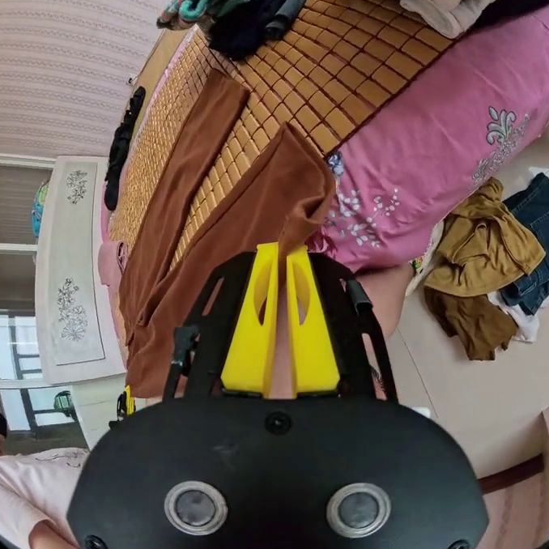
How much farther off is point (414, 376) than point (369, 139)? Reply in plain English.
Answer: I'd say 39.9 cm.
I'm checking: point (82, 263) further than 51 cm from the camera?
Answer: Yep.
Judging by depth only, is point (340, 149) nearer to the viewer than point (151, 176)?
Answer: Yep.
How far back from the lens is point (317, 325)? Reply in plain English.
Answer: Estimated at 7.7 cm.
Point (394, 223) is less than 40 cm from camera, true?
Answer: Yep.
